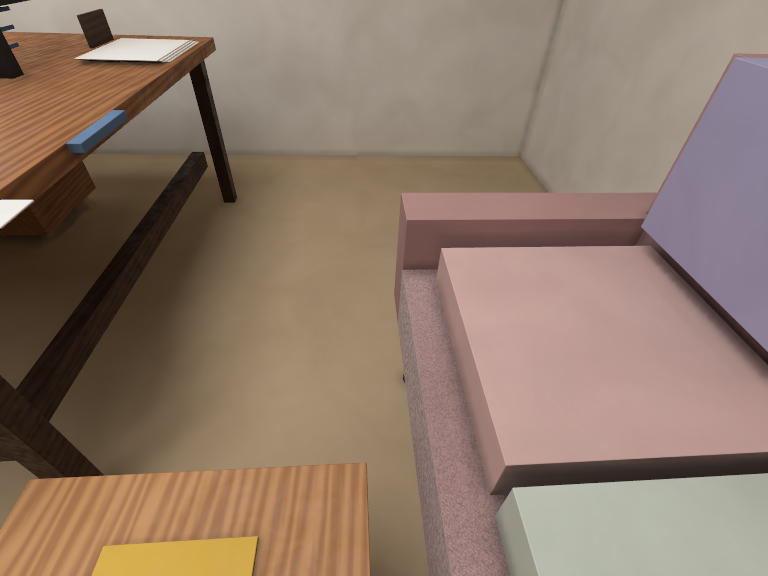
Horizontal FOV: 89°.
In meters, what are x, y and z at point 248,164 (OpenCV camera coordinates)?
(-0.881, -0.803, 2.533)

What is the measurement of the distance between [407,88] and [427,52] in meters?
0.224

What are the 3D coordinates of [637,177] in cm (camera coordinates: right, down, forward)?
(106.5, -46.4, 163.7)

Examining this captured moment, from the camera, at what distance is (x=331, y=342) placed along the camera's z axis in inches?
56.70

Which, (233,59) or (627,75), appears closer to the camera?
(627,75)

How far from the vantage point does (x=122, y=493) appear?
24.55 inches

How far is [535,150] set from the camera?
255.0cm

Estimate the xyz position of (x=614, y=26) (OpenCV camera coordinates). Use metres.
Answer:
(1.043, -1.184, 1.763)

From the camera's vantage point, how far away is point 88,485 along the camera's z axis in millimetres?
631

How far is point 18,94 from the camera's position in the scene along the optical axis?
1057mm

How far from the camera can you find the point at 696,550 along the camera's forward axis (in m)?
0.495

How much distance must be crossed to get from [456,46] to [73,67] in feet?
6.245

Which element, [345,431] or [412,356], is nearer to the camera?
[412,356]

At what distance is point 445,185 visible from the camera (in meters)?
2.407

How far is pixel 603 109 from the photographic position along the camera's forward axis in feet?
6.072

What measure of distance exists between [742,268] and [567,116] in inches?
69.75

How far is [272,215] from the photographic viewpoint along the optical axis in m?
2.081

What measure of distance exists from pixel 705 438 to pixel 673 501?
0.139 meters

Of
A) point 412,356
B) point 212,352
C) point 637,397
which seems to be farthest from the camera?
point 212,352

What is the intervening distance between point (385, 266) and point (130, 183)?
166.1 centimetres

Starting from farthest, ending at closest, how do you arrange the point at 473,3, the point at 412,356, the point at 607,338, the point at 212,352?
the point at 473,3, the point at 212,352, the point at 412,356, the point at 607,338

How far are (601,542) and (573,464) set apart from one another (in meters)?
0.103

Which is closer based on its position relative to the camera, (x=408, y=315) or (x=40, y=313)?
(x=408, y=315)
